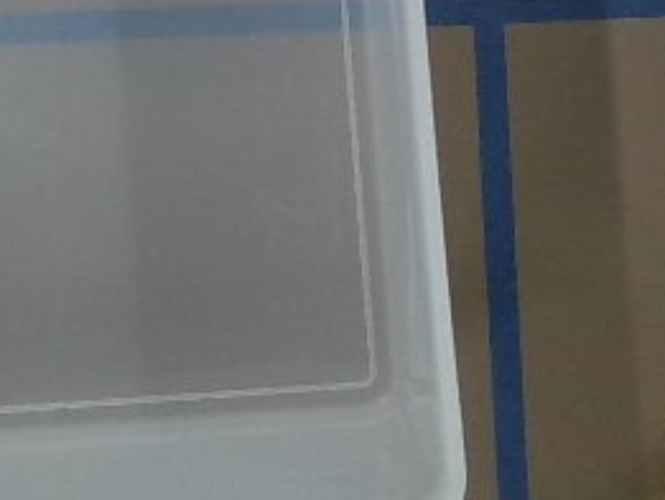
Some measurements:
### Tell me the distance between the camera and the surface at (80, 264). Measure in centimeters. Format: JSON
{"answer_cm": 41}

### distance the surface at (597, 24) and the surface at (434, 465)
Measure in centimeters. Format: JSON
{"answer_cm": 16}

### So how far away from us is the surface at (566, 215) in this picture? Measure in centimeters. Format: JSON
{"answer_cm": 40}

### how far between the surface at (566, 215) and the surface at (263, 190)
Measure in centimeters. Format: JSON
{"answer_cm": 10}

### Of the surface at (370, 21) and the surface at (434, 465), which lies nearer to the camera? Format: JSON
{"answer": "surface at (434, 465)"}

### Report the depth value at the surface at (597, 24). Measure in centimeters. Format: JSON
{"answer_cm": 39}

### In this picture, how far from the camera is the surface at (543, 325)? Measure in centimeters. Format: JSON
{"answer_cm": 40}

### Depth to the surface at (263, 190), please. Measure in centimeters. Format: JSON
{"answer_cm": 41}

